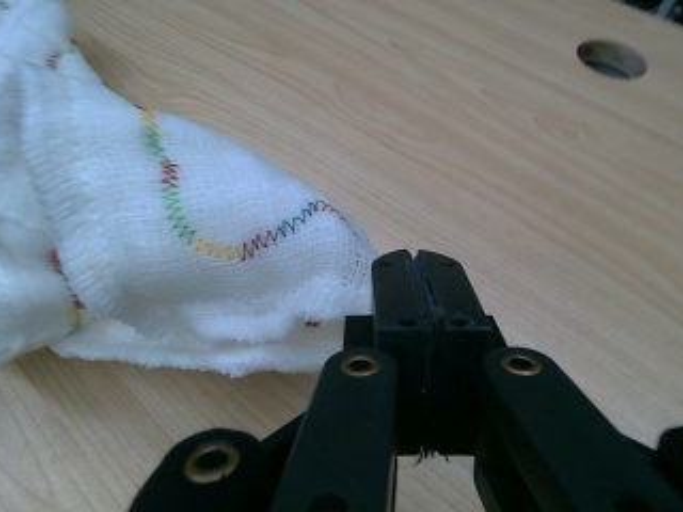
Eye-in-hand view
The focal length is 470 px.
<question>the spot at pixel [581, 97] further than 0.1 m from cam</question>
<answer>yes</answer>
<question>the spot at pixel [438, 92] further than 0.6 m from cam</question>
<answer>no</answer>
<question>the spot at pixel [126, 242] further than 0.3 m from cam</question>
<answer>no</answer>
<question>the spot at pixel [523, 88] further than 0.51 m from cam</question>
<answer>no</answer>
